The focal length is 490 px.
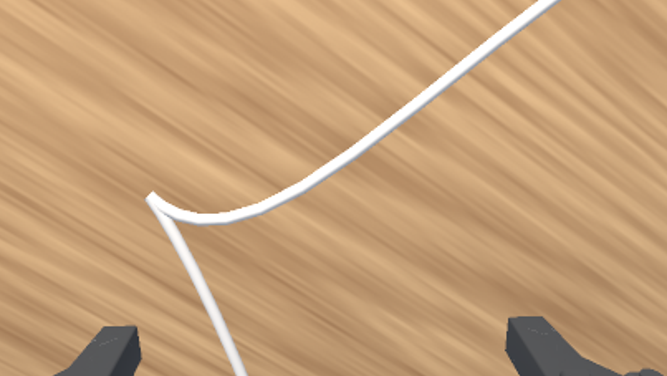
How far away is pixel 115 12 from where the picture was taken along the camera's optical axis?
162 millimetres

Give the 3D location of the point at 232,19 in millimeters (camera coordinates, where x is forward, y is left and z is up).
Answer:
(165, 35, 59)

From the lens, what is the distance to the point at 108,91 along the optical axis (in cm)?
17.0

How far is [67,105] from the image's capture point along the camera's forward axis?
0.171m

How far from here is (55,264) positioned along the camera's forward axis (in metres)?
0.191

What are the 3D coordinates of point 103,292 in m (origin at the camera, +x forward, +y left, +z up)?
(0.196, 0.092, -0.041)

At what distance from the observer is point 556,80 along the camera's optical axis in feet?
0.594

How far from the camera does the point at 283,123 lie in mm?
179

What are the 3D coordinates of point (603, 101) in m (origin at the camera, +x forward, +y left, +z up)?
(0.185, -0.099, 0.032)

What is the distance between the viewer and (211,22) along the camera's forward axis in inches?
6.50

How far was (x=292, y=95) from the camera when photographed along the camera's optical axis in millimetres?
176

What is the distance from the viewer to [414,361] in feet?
0.713
